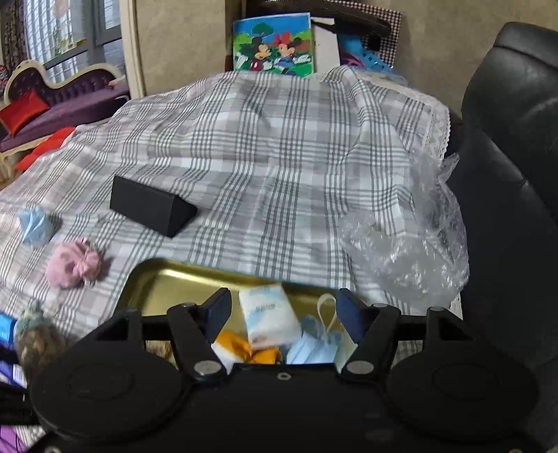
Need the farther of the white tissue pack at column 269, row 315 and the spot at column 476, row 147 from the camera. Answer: the spot at column 476, row 147
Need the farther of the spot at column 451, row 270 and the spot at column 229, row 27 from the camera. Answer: the spot at column 229, row 27
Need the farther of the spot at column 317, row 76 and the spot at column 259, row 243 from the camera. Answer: the spot at column 317, row 76
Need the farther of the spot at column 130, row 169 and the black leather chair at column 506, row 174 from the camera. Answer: the spot at column 130, row 169
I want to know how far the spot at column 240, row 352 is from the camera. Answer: approx. 226 mm
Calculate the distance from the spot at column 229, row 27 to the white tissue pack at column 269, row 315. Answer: approx. 813 mm
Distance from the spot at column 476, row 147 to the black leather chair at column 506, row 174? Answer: approx. 111 mm
